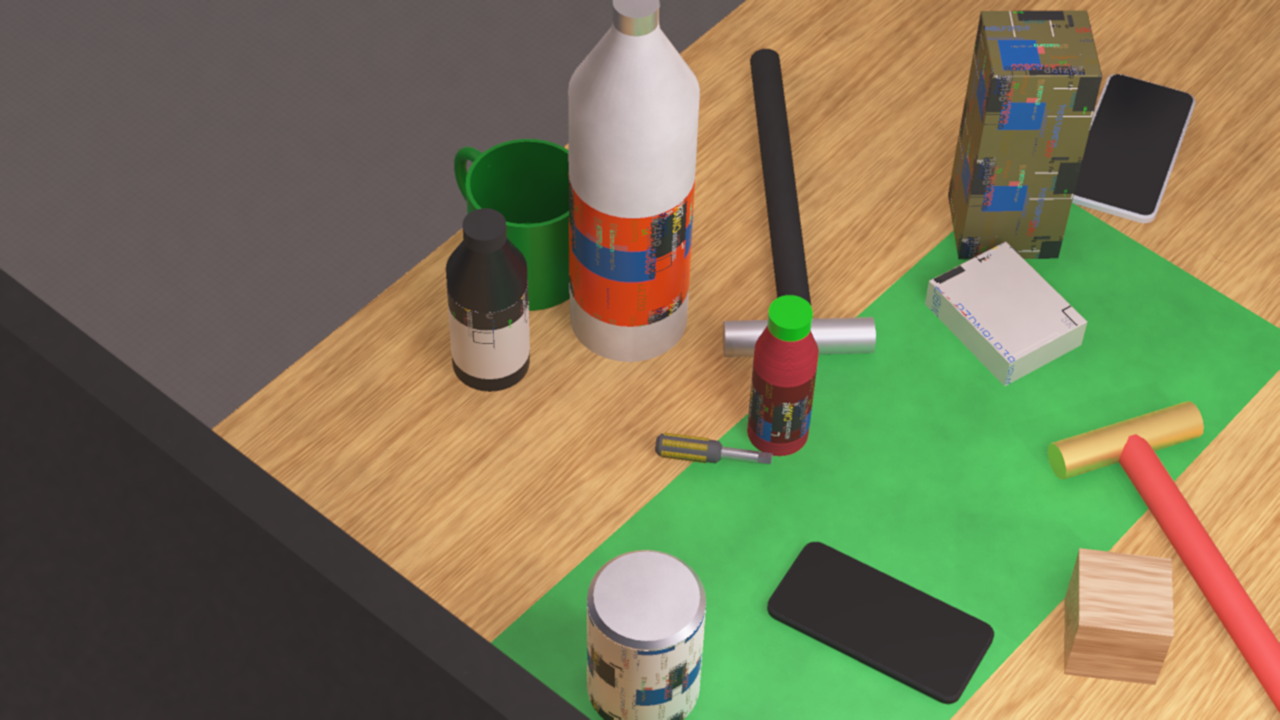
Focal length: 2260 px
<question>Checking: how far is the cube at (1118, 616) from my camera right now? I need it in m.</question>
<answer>1.46 meters</answer>
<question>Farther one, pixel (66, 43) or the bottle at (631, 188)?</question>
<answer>Pixel (66, 43)</answer>
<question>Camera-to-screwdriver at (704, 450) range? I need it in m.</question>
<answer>1.60 meters</answer>
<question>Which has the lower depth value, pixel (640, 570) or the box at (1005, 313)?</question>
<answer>Pixel (640, 570)</answer>
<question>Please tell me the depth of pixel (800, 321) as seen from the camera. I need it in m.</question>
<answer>1.52 meters</answer>
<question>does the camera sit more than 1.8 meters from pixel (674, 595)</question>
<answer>No</answer>
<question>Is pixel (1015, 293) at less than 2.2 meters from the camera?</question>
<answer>Yes</answer>
